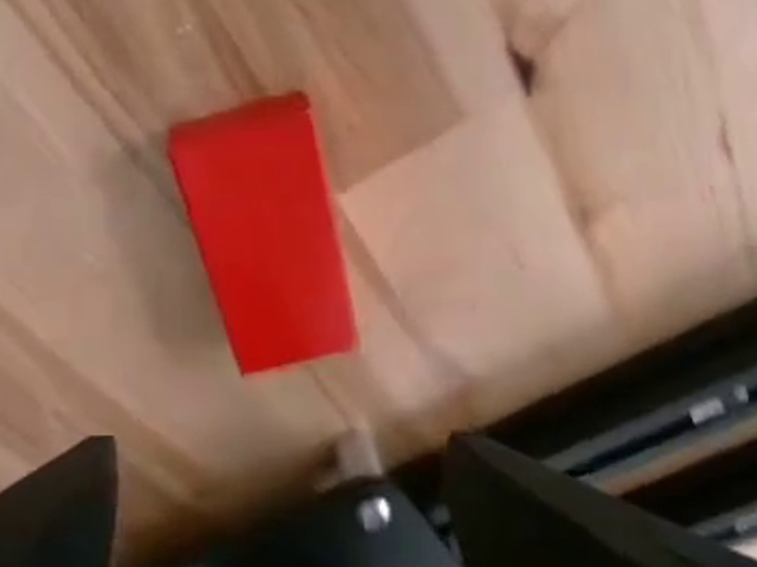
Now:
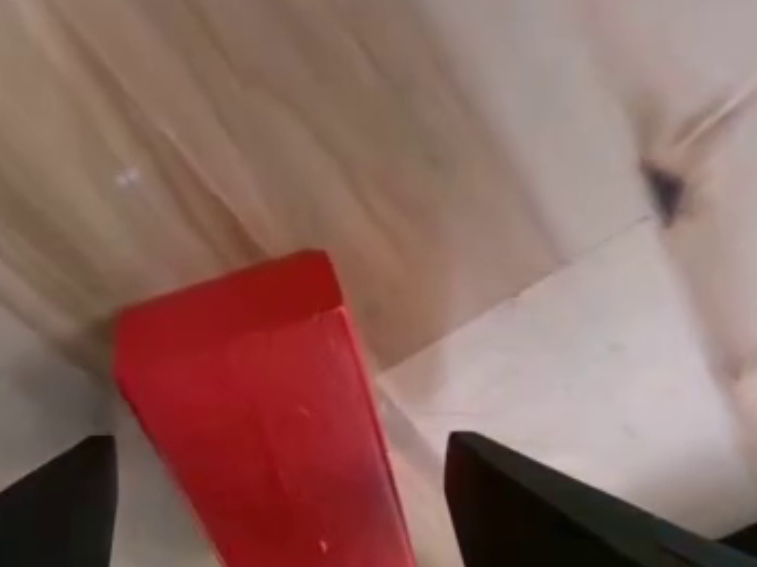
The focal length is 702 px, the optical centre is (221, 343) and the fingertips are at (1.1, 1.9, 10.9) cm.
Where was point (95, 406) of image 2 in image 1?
[148, 201]
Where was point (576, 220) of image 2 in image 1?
[468, 86]
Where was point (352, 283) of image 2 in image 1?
[321, 120]
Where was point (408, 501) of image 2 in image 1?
[355, 299]
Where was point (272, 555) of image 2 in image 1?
[258, 316]
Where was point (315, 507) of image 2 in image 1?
[290, 286]
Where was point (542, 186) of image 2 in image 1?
[444, 58]
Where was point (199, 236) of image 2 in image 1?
[225, 74]
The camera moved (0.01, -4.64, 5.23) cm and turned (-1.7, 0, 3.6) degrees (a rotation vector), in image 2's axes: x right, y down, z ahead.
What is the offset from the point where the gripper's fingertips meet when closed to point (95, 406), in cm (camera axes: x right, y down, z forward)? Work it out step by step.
Match in image 1: (148, 201)
Lens distortion: small
Without the rotation = (148, 201) rotated by (1.7, 0, -3.6) degrees = (138, 184)
Disparity in y = 184 - 406 = -222 px
Pixels from centre = 184 - 343 = -159 px
Depth = (focal length · move down - pixels from centre · move ahead) / disparity = (702 · (-4.64) - (-159) · 5.23) / (-222) = (-3257.28 - (-831.57)) / (-222) = -2425.71 / (-222) = 10.9 cm
Right of the camera = (x - centre x) · depth / focal length = (95 - 221) · 10.9 / 702 = -2.0 cm
Down from the camera = (y - centre y) · depth / focal length = (406 - 343) · 10.9 / 702 = 1.0 cm
From the fingertips = (right, down, depth) - fingertips = (-2.0, 1.0, 10.9) - (1.1, 1.9, 10.9) = (-3.1, -0.9, 0.0) cm
If I closed now, would that point be between the fingertips? maybe
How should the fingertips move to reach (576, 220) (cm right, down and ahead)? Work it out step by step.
Match in image 1: (468, 86)
Lens distortion: small
Without the rotation = (468, 86) rotated by (1.7, 0, -3.6) degrees = (453, 47)
Disparity in y = 47 - 220 = -173 px
Pixels from centre = 47 - 343 = -296 px
Depth = (focal length · move down - pixels from centre · move ahead) / disparity = (702 · (-4.64) - (-296) · 5.23) / (-173) = (-3257.28 - (-1548.08)) / (-173) = -1709.2 / (-173) = 9.9 cm
Right of the camera = (x - centre x) · depth / focal length = (576 - 221) · 9.9 / 702 = 5.0 cm
Down from the camera = (y - centre y) · depth / focal length = (220 - 343) · 9.9 / 702 = -1.7 cm
From the fingertips = (right, down, depth) - fingertips = (5.0, -1.7, 9.9) - (1.1, 1.9, 10.9) = (3.9, -3.6, -1.0) cm
If I closed now, would that point be between the fingertips? no
